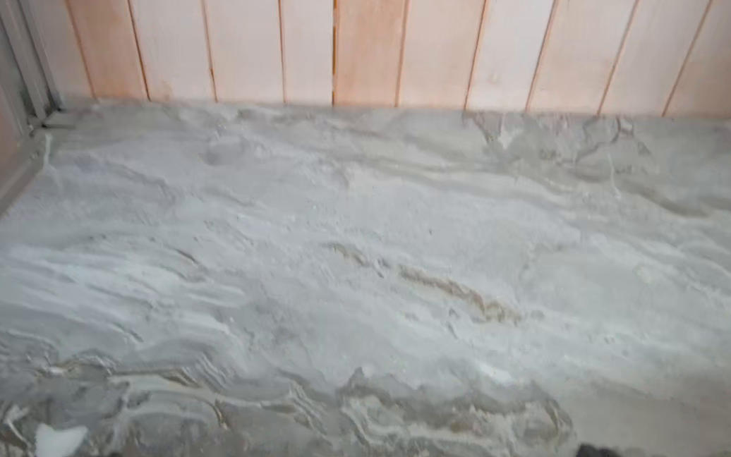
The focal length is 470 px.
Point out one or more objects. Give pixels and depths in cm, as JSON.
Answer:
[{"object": "bare marble tabletop", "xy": [416, 282], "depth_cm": 28.1}]

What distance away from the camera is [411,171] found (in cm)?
36.3

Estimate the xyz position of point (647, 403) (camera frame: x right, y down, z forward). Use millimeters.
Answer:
(133, 77, 234)

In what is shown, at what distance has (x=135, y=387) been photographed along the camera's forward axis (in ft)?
0.726

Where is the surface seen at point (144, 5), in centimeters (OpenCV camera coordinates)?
(-19.7, -18.5, 40.5)

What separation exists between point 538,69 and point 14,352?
17.98 inches

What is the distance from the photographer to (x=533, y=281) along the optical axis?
0.945 feet

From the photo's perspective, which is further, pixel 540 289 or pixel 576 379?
pixel 540 289

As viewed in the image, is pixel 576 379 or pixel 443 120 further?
pixel 443 120

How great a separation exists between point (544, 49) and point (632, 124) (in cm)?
10.2

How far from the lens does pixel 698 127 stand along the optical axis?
1.442 feet

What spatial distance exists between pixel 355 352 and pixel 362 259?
2.51 inches

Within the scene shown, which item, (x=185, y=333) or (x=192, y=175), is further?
(x=192, y=175)

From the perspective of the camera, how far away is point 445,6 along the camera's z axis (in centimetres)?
42.2

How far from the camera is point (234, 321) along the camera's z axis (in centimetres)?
25.2

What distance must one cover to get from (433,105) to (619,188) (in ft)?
0.615

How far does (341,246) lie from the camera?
0.980 ft

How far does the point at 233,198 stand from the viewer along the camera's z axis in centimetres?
32.6
